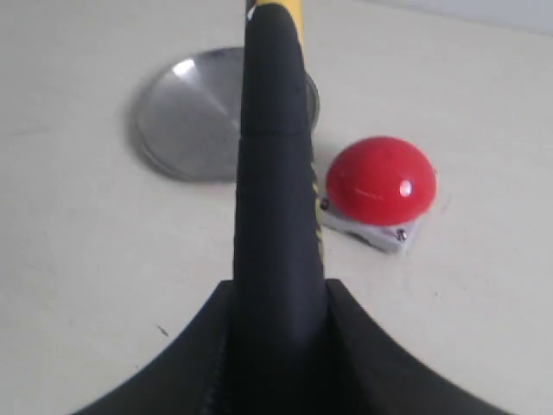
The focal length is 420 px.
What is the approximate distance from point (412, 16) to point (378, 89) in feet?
0.45

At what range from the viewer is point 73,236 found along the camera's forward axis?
16.40 inches

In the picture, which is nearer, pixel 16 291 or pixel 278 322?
pixel 278 322

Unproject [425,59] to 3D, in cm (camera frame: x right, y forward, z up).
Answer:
(17.8, 50.8, 15.6)

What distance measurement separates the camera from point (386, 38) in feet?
1.75

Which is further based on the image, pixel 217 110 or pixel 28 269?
pixel 217 110

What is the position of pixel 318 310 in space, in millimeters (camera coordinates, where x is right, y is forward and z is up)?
(9, 88, -25)

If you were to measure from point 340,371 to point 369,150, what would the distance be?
28.4cm

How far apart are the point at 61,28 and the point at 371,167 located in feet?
1.66

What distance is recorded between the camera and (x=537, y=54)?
495mm

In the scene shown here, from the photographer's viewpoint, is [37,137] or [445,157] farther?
[37,137]

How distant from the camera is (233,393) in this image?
0.302 feet

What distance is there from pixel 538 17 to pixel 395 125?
220mm

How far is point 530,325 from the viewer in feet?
1.10

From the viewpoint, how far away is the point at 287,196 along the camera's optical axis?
9.4 cm

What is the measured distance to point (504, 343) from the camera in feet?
1.08

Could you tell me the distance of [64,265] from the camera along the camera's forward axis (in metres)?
0.40

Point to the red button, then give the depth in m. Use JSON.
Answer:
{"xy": [380, 179], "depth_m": 0.342}
